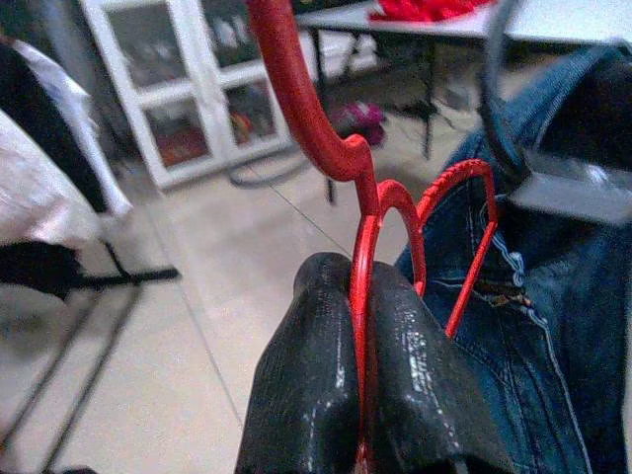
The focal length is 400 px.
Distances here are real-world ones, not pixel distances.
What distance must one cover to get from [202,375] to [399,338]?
1058 millimetres

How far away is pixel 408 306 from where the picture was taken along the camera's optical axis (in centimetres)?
7.1

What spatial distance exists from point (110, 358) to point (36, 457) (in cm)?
25.5

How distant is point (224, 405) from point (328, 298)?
990 mm

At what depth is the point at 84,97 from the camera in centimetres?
98.1

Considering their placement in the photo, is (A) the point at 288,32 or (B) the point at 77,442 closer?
(A) the point at 288,32

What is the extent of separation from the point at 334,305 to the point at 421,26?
104.7 cm

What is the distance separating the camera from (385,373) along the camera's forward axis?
62 millimetres

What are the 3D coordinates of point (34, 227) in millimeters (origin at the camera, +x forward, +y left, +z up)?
(832, 589, 19)

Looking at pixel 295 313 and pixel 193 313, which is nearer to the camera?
pixel 295 313

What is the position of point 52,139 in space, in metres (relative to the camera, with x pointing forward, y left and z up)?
(0.826, 0.546, 0.200)

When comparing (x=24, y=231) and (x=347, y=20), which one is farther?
(x=347, y=20)

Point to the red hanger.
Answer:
(342,148)

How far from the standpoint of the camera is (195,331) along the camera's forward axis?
1.14m

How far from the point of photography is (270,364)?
0.219 ft

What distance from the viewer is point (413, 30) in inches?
36.89

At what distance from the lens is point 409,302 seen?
7.2cm

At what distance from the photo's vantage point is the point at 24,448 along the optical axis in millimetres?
924
